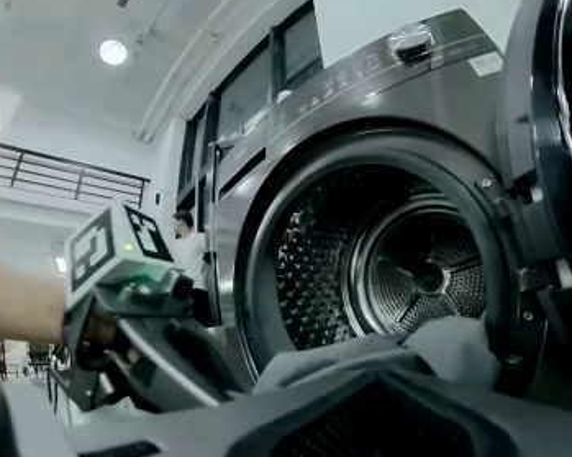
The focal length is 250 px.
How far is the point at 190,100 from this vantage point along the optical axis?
4.67m

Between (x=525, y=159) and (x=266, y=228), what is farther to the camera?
(x=266, y=228)

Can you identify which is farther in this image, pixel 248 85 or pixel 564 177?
pixel 248 85

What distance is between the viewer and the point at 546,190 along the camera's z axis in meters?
0.10

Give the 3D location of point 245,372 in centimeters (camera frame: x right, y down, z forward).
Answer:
(-8.6, 25.0, 41.7)

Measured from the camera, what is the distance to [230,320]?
18.47 inches

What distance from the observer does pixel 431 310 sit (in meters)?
0.60

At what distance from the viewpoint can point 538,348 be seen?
12.8 centimetres

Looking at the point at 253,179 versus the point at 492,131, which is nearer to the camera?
the point at 492,131

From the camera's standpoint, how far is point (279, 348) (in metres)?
0.43

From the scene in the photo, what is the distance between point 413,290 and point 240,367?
52.2 cm

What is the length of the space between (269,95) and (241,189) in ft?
9.77

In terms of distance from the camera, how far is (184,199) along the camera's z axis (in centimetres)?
422.1

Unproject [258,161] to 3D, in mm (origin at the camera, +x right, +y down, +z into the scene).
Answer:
(-54, -123, 472)

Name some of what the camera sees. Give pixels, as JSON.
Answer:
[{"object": "railing", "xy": [35, 171]}]

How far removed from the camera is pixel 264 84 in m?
3.30

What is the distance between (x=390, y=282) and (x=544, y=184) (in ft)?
2.18

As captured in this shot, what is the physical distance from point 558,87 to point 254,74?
4.25 m
